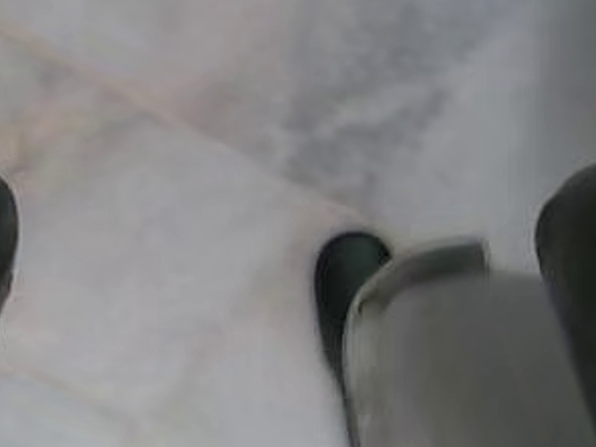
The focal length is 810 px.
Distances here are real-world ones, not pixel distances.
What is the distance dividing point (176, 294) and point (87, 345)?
8.1cm

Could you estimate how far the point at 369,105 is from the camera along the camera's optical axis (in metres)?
0.609

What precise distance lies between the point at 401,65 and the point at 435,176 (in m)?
0.086

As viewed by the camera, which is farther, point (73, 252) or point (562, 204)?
point (73, 252)

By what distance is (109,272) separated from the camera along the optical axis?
618mm

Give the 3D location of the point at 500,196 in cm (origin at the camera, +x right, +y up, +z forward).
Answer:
(14.9, 2.1, 61.4)

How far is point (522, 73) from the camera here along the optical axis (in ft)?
1.991

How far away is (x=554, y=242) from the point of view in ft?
0.332

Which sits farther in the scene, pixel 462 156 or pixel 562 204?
pixel 462 156

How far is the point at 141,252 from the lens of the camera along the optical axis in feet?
2.021

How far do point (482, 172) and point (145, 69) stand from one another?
0.264 meters

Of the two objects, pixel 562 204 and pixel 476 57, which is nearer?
pixel 562 204

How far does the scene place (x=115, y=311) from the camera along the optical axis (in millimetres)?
620

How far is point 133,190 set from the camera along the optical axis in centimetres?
61.2

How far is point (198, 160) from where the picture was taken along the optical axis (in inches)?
24.06

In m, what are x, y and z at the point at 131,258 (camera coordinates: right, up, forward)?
(-0.127, -0.027, 0.616)

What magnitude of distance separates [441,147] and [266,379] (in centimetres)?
21.9

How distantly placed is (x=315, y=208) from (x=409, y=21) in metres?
0.156

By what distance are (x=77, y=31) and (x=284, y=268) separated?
0.242 m

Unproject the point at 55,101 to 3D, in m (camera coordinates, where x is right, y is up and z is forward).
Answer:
(-0.187, 0.094, 0.607)

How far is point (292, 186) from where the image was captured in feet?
2.010
